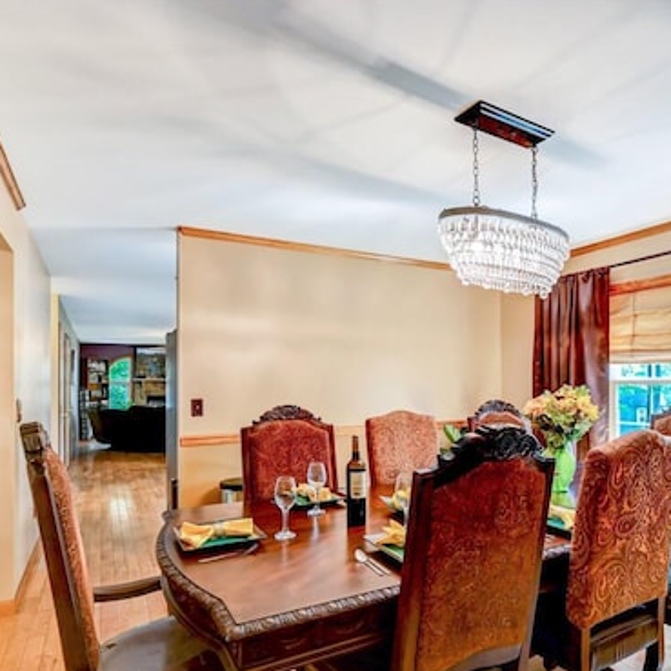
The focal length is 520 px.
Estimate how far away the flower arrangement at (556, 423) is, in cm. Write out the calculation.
Edge pixels: (534, 432), (593, 399)
Real span ~ 29.2 cm
Span in pixels = sqrt((593 - 534)**2 + (432 - 399)**2) = 68 px
Distance from the camera = focal length * real span / span in pixels = 520 * 29.2 / 68 = 223.3 cm
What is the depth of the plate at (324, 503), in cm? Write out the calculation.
Edge pixels: (295, 500), (344, 499)
Real span ~ 21.8 cm
Span in pixels = sqrt((344 - 295)**2 + (500 - 499)**2) = 49 px
Distance from the camera = focal length * real span / span in pixels = 520 * 21.8 / 49 = 231.3 cm
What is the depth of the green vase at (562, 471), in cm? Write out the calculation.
Edge pixels: (568, 443), (566, 507)
Real span ~ 29.1 cm
Span in pixels = sqrt((568 - 566)**2 + (507 - 443)**2) = 64 px
Distance from the camera = focal length * real span / span in pixels = 520 * 29.1 / 64 = 236.4 cm
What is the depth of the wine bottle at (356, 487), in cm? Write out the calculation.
Edge pixels: (357, 436), (357, 527)
Real span ~ 35.3 cm
Span in pixels = 527 - 436 = 91 px
Distance from the camera = focal length * real span / span in pixels = 520 * 35.3 / 91 = 201.7 cm
